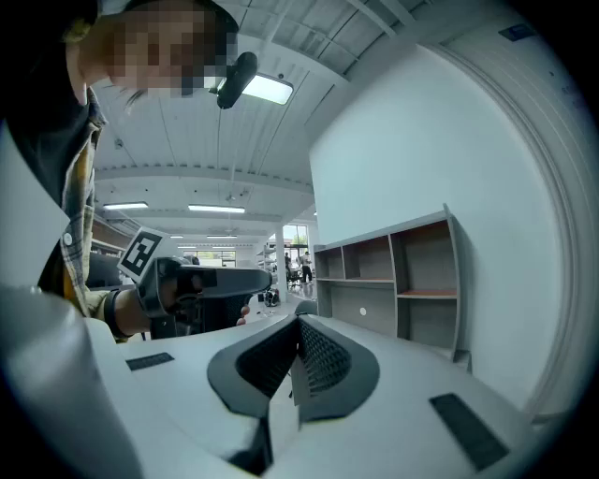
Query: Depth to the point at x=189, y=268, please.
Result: The point at x=189, y=268 sits about 0.4 ft away.
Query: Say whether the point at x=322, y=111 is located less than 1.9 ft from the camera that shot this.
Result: No.
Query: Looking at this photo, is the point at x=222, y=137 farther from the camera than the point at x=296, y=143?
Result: No.
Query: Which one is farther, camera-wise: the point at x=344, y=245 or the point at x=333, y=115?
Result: Farther: the point at x=333, y=115
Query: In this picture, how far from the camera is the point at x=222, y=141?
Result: Maybe 5.2 ft.
